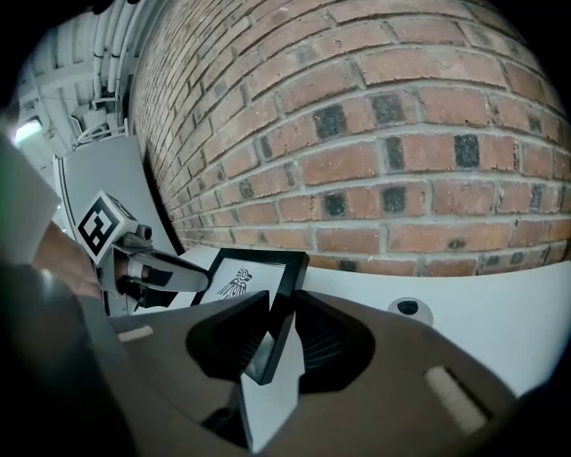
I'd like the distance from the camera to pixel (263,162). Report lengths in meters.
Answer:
It's 0.226 meters away.
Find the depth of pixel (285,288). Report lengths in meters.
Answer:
Roughly 0.111 meters.
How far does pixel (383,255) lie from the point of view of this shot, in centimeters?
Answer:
18.5 centimeters or so.
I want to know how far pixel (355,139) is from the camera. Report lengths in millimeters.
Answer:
Close to 143 millimeters.
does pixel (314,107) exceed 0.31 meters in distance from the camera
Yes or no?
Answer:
No
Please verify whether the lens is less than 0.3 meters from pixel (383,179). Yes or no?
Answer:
Yes
